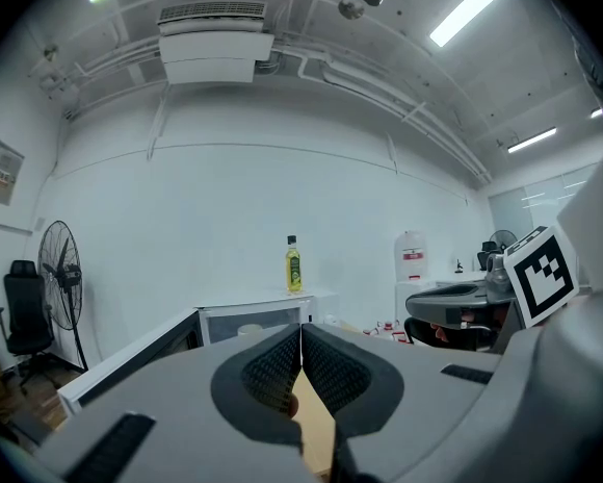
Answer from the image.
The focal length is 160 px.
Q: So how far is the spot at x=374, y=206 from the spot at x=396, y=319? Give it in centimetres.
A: That's roughly 118 centimetres.
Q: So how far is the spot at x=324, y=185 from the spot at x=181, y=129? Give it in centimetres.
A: That's roughly 143 centimetres.
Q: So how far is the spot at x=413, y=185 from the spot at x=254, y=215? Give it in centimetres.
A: That's roughly 207 centimetres.
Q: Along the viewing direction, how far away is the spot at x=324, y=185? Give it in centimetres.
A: The camera is 137 centimetres from the spot at x=324, y=185.
